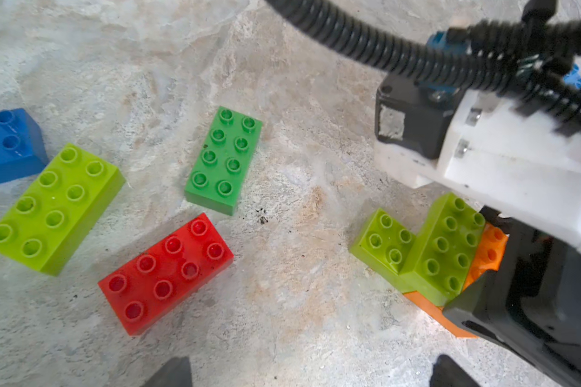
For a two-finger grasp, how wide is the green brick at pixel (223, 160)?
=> 0.030 m.
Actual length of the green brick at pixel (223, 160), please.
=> 0.065 m.
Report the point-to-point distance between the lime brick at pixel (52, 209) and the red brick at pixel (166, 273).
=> 0.068 m.
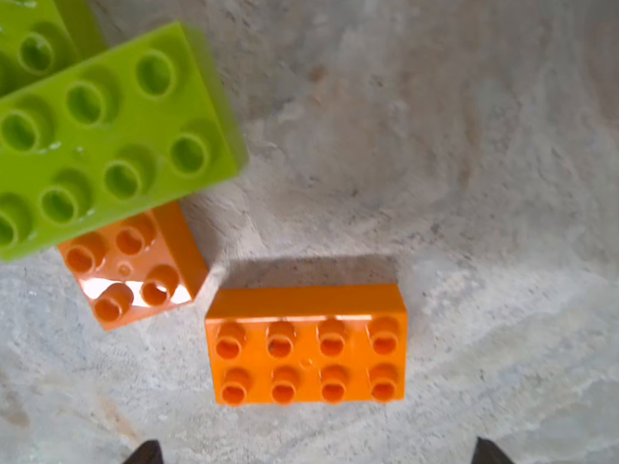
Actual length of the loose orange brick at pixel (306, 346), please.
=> 0.062 m.
